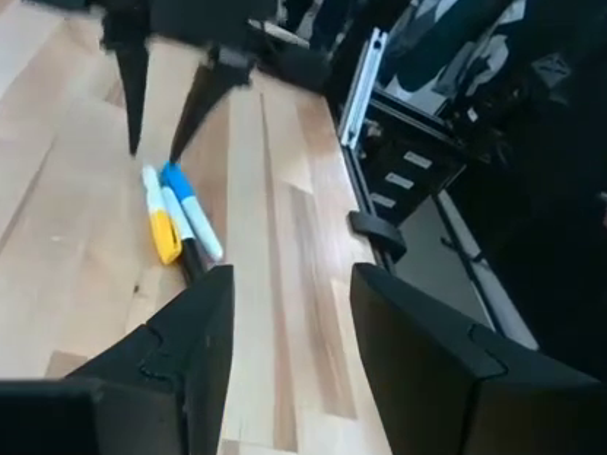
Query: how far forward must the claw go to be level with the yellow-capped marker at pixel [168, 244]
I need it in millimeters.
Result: Around 175 millimeters.
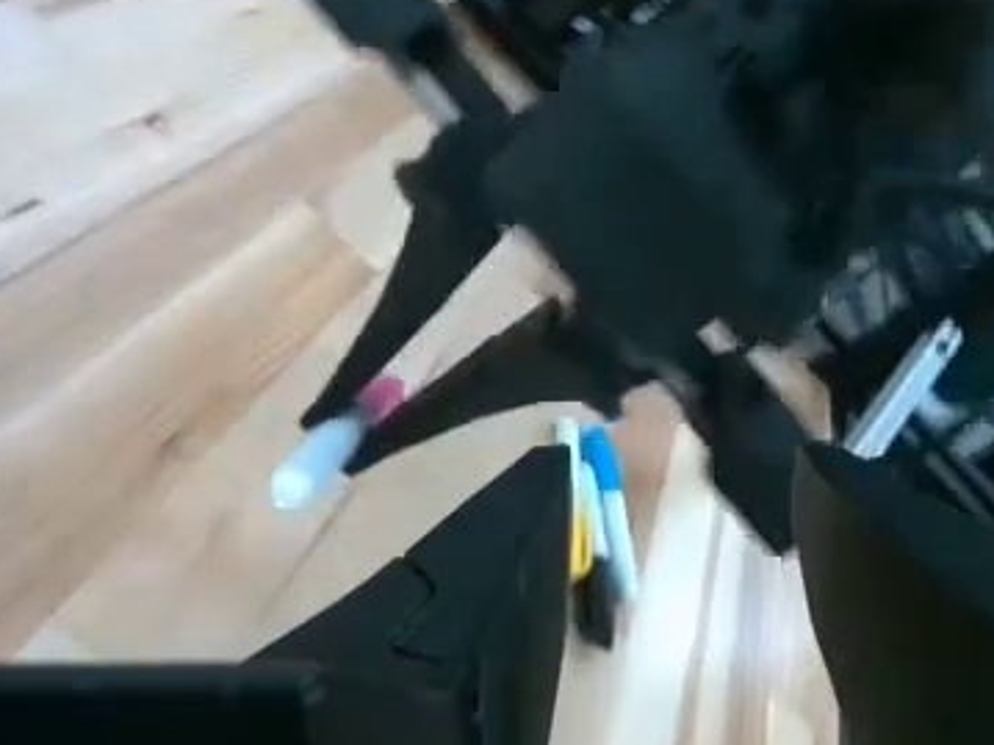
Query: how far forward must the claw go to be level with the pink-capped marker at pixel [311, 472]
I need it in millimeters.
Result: Around 95 millimeters.
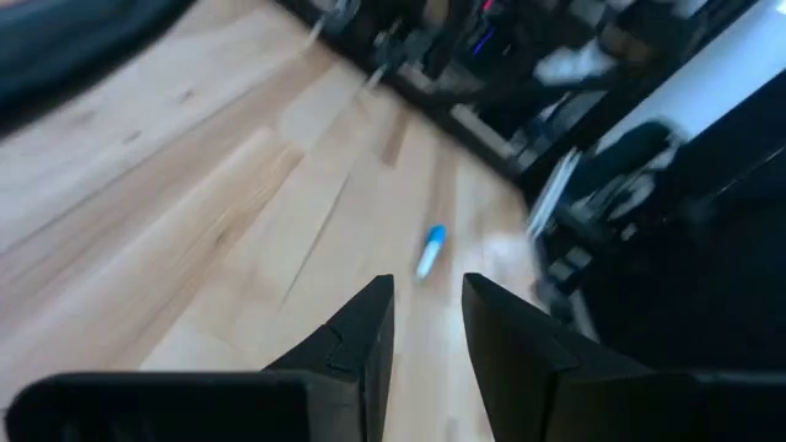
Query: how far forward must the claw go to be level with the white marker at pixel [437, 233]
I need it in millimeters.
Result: Around 282 millimeters.
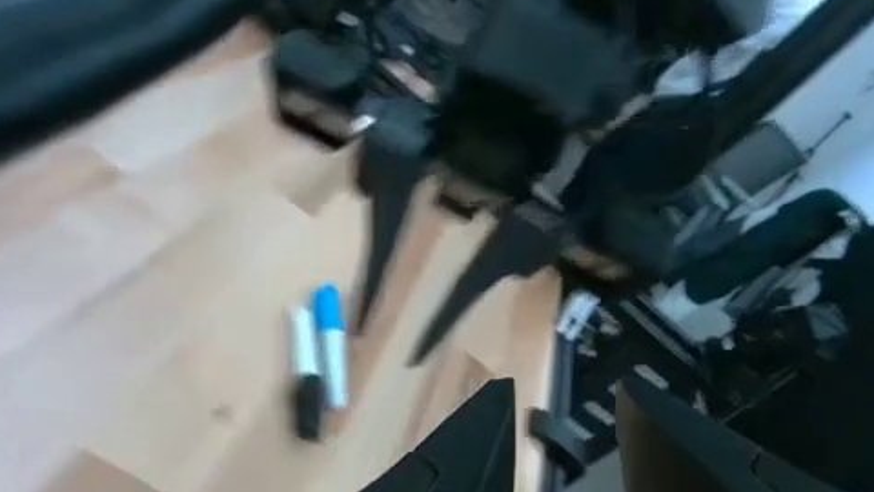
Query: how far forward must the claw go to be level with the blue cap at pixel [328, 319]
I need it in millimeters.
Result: Around 234 millimeters.
